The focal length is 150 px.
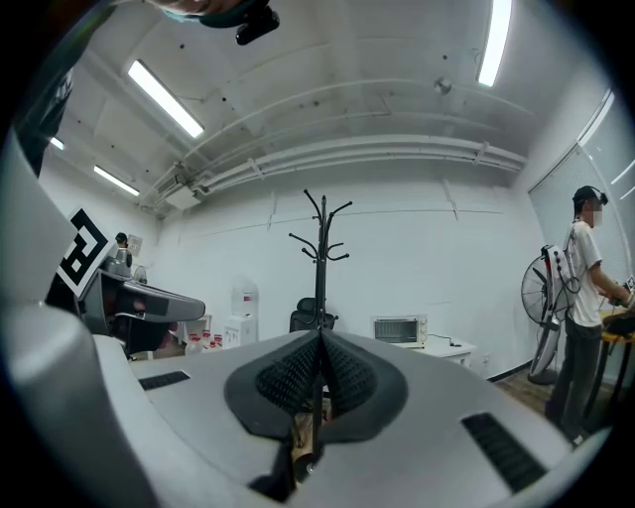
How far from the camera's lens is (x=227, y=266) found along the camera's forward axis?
217.6 cm

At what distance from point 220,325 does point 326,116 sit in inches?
139.16

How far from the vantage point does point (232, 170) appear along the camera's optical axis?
1.879m

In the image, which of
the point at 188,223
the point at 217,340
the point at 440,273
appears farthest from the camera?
the point at 188,223

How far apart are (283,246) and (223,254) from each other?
1165 millimetres

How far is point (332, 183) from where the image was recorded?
2.114 m

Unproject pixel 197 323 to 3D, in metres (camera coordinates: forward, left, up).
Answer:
(2.010, 2.105, -1.177)

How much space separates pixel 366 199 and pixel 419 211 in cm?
69.8

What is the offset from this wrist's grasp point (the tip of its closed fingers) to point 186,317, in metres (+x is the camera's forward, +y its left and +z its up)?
(0.023, 0.147, -0.017)

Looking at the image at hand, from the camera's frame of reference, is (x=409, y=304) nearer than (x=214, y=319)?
Yes

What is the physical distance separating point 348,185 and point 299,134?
1.245 m

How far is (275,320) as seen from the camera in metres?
1.733

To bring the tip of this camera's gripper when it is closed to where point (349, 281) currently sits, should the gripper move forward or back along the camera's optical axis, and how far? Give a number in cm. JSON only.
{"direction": "forward", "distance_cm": 154.4}

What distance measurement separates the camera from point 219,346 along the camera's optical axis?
1.530 m

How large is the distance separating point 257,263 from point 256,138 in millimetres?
2216

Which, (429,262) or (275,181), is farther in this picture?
(275,181)

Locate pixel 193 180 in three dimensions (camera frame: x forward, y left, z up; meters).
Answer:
(2.283, 2.542, 1.511)

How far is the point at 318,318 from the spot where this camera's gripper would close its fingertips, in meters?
0.649

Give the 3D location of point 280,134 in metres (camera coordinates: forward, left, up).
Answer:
(1.846, 0.606, 1.812)

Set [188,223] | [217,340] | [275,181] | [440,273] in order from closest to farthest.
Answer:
[440,273]
[217,340]
[275,181]
[188,223]

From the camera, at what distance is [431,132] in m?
1.724

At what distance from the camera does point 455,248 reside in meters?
1.417

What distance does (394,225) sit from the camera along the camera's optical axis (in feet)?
5.556

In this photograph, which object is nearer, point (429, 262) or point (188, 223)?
point (429, 262)

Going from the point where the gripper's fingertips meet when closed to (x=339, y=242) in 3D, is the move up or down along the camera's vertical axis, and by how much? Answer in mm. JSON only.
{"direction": "up", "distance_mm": 208}

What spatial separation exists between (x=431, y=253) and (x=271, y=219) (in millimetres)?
2198

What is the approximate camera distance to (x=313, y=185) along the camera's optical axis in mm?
2196
